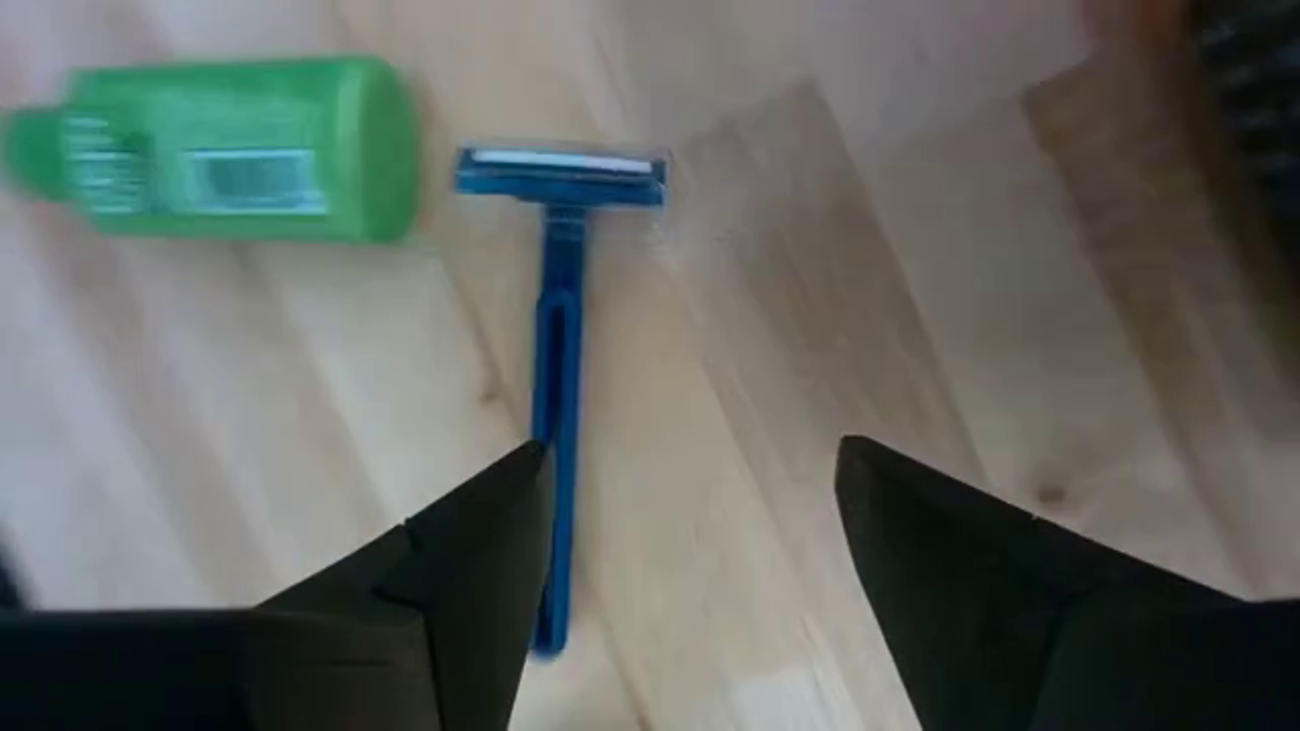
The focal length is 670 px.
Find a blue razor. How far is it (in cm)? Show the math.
Position in the image: (545, 386)
Endpoints: (561, 147), (561, 650)
Apparent size = 650 - 147 = 503 px
Real size ~ 11.4 cm
Depth = focal length * real size / apparent size = 670 * 11.4 / 503 = 15.2 cm
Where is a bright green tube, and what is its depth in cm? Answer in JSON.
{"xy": [210, 122], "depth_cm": 13.4}
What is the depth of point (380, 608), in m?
0.058
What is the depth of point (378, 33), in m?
0.149
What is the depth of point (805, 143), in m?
0.130
